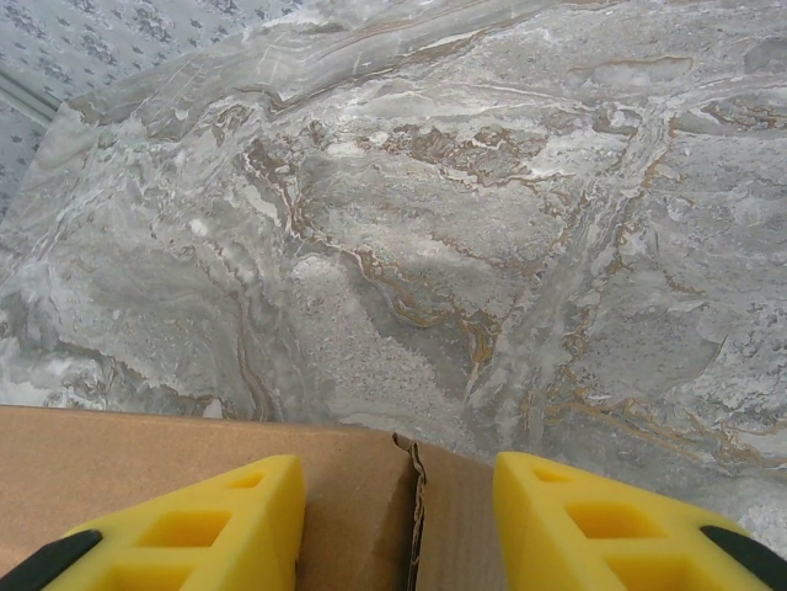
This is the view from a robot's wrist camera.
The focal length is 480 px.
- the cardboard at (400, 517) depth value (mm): 93
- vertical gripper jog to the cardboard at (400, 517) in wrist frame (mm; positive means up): -7
